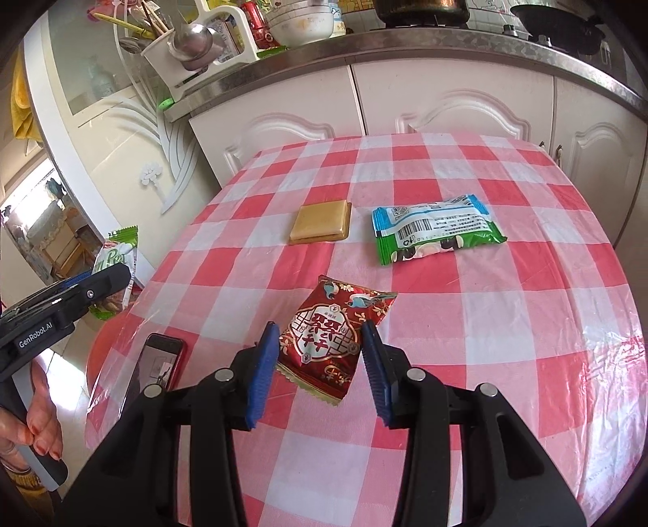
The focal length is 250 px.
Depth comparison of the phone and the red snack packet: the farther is the phone.
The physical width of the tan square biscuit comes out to 6.1 cm.
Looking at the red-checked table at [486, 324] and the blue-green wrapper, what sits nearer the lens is the red-checked table.
